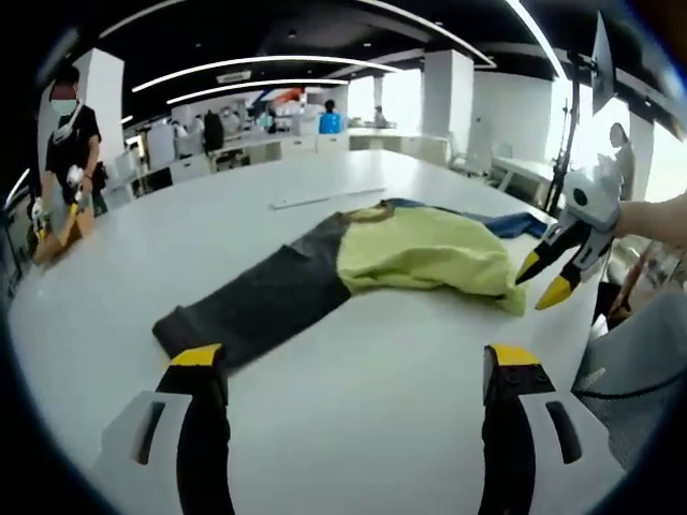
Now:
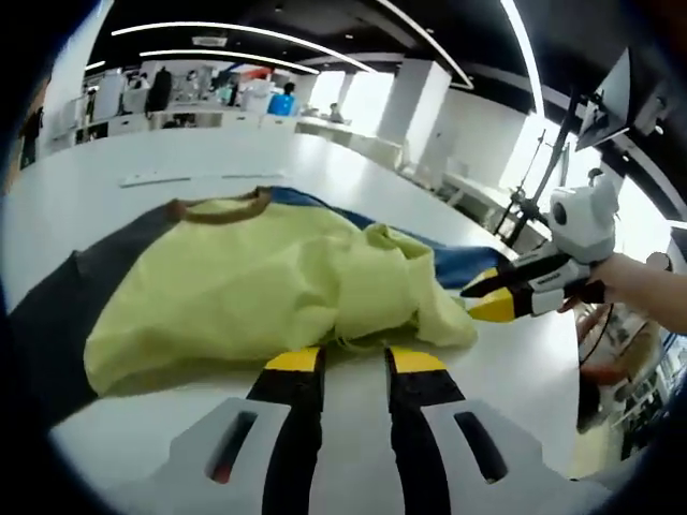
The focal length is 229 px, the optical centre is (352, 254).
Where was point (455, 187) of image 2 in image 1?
[504, 169]
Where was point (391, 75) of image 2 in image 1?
[417, 71]
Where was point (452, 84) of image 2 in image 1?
[476, 67]
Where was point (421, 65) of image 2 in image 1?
[442, 56]
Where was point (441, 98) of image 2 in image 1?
[471, 83]
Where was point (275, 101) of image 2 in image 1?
[323, 121]
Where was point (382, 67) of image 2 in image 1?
[406, 65]
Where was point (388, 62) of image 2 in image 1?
[410, 59]
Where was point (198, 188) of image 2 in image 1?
[335, 204]
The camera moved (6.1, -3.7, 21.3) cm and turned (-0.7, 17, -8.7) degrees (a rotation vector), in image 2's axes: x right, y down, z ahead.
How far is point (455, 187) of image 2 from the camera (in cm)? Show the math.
In image 1: (504, 169)
Lens distortion: too large to triangulate
Depth by eye: about 194.2 cm
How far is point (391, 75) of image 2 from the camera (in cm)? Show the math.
In image 1: (417, 71)
Lens distortion: too large to triangulate
Depth by eye: about 374.3 cm
